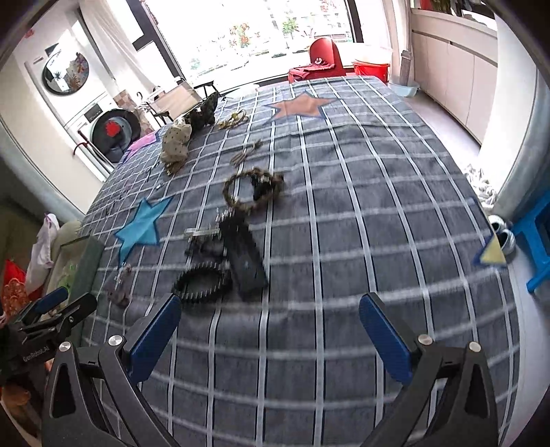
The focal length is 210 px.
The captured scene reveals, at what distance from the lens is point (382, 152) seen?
0.705ft

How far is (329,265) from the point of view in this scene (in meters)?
0.164

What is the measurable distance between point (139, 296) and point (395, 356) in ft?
0.810

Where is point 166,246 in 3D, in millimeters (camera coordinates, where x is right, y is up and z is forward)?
(-122, -14, 231)

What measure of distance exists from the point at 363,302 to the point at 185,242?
191mm

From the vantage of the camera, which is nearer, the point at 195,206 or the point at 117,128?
the point at 195,206

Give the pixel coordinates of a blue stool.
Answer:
[536,248]

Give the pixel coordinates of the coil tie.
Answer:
[203,280]

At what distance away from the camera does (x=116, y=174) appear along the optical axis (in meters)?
0.458

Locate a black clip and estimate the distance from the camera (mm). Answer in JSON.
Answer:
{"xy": [246, 256], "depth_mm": 187}

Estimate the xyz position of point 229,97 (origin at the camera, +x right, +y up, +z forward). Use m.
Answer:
(-0.322, 1.129, 1.447)

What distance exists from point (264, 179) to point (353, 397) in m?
0.213

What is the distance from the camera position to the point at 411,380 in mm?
43

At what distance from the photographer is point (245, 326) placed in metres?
0.157

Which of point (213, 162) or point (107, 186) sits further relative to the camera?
point (107, 186)

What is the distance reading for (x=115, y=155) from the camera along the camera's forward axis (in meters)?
1.357

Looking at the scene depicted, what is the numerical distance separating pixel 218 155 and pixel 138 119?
1799 mm

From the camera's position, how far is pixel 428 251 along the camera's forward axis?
141mm

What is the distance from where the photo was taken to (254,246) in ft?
0.629

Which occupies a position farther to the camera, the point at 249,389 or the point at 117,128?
the point at 117,128
